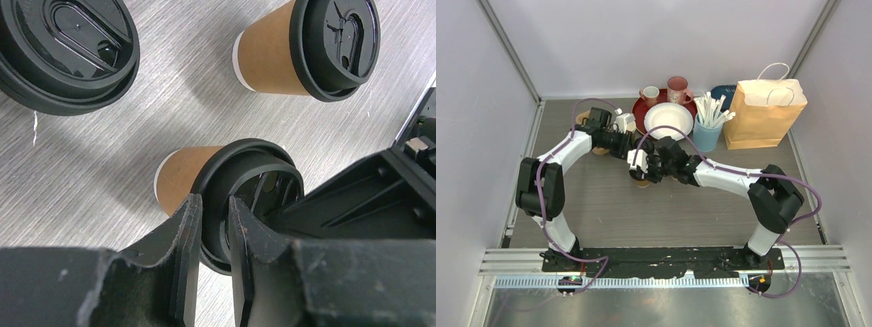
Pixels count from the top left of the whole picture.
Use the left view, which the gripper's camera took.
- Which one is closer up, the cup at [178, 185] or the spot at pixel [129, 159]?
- the cup at [178, 185]
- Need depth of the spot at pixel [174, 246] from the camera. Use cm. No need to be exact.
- 8cm
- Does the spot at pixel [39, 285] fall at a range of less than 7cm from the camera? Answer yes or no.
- yes
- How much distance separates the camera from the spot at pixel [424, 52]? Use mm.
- 499mm
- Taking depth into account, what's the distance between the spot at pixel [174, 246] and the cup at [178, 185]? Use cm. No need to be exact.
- 11cm
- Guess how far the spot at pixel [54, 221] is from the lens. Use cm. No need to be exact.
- 20cm
